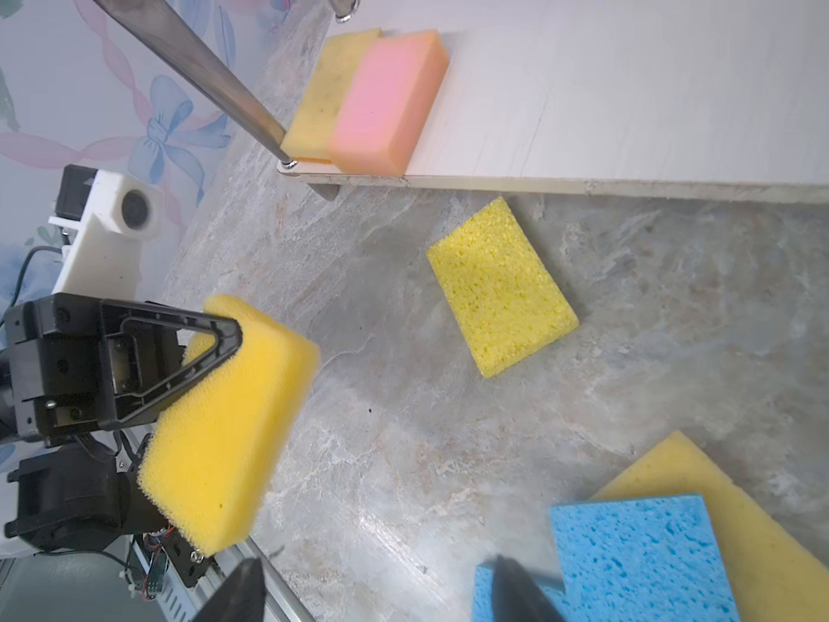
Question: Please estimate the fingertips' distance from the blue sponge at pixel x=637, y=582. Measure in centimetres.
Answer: About 19.0 centimetres.

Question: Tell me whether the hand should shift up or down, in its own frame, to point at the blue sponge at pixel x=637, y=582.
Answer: Down.

